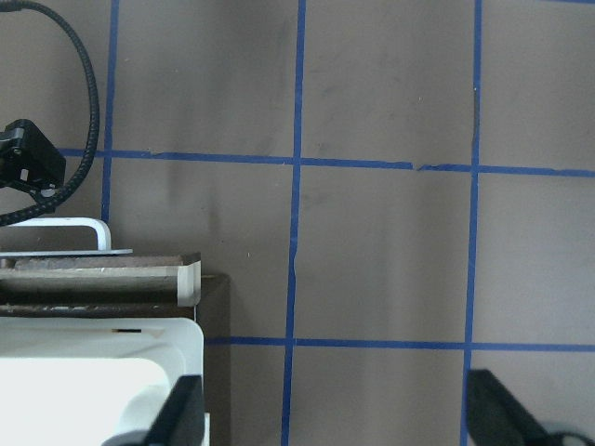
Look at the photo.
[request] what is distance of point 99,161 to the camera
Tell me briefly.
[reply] Its depth is about 0.556 metres.
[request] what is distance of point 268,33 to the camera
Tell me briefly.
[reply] Its depth is about 0.566 metres.
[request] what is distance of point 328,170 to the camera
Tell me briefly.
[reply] Its depth is about 0.569 metres.
